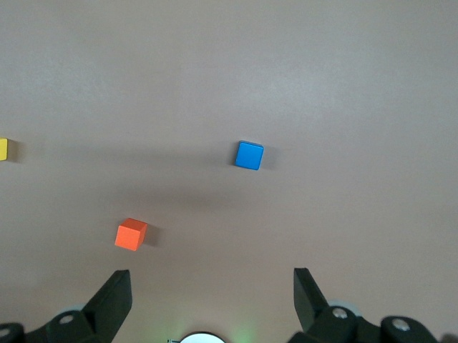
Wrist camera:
Query: What's the approach-axis offset to the blue block at (248,158) from the fingertips?
Result: Approximately 41 centimeters.
Query: In which direction and by how much should the end effector translate sideways to align with the blue block at (248,158)?
Result: Right 5 centimeters.
Query: Up-down offset from the TCP line to the blue block at (248,158), per the wrist camera?
Result: Up 4 centimeters.
